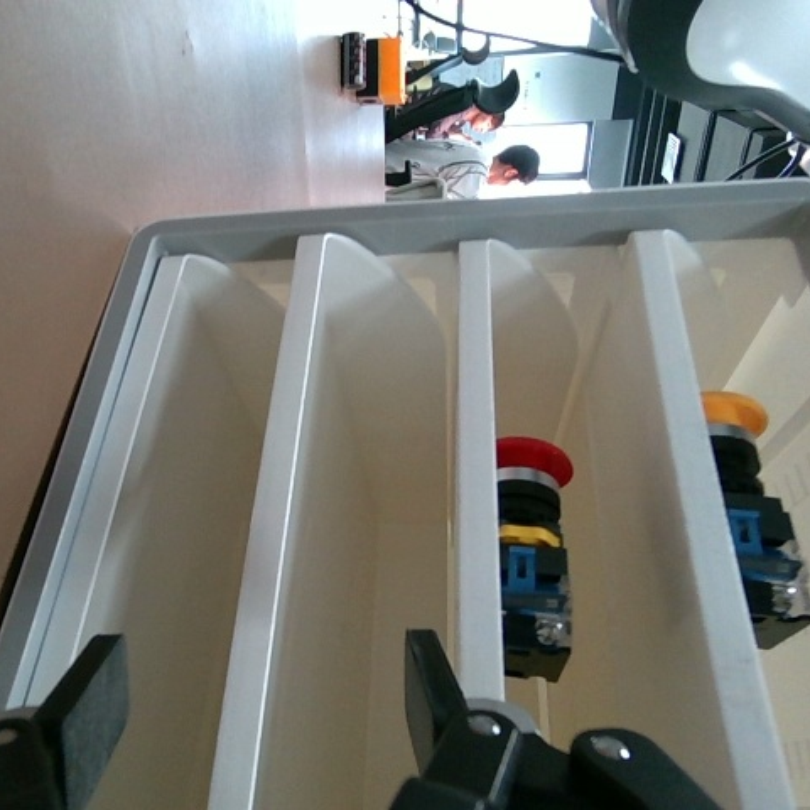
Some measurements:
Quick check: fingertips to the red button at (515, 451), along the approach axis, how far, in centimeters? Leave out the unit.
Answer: 7.4
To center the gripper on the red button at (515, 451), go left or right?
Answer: right
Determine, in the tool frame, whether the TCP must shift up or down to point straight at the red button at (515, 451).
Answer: up
